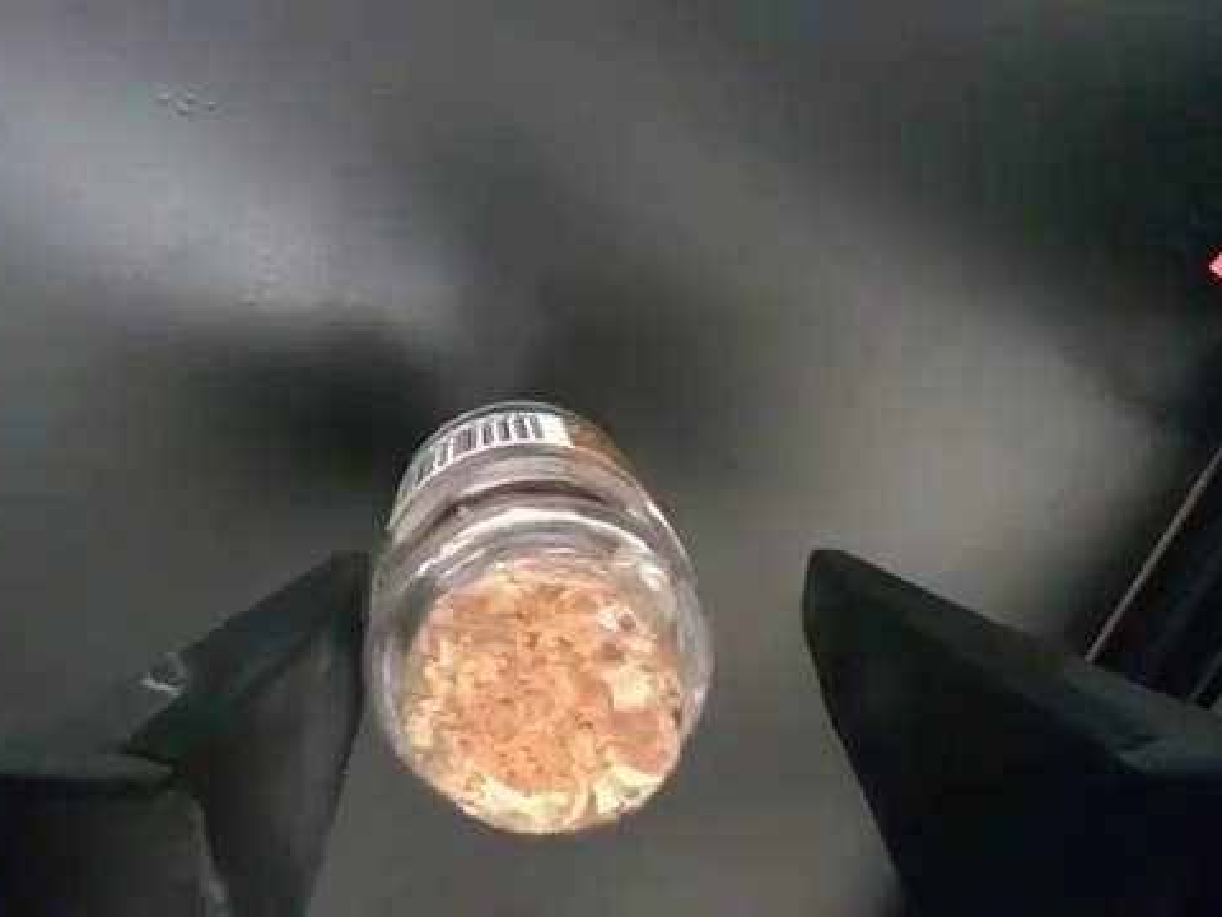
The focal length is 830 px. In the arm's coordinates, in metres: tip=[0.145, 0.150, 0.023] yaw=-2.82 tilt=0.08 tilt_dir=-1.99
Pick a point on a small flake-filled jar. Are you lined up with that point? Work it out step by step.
Small flake-filled jar: pixel (535, 655)
Spot straight below the gripper: (616, 591)
Offset right in the image ~ -0.012 m
Offset up in the image ~ 0.007 m, ignoring height (the point only appears below the landing spot because of the viewpoint)
Image right, in the arm's axes = (cos(yaw), sin(yaw)) = (cos(-2.82), sin(-2.82)) = (-0.949, -0.316)
Image up, in the arm's axes = (-sin(yaw), cos(yaw)) = (0.316, -0.949)
Move = offset right * image right + offset up * image up = -0.012 * (-0.949, -0.316) + 0.007 * (0.316, -0.949) = (0.014, -0.003) m
New position = tip + move = (0.145, 0.150) + (0.014, -0.003) = (0.159, 0.147) m
Length of the move = sqrt(0.014**2 + (-0.003)**2) = 0.014 m
Lined up (within 0.02 m)? 0.014 < 0.02, so yes
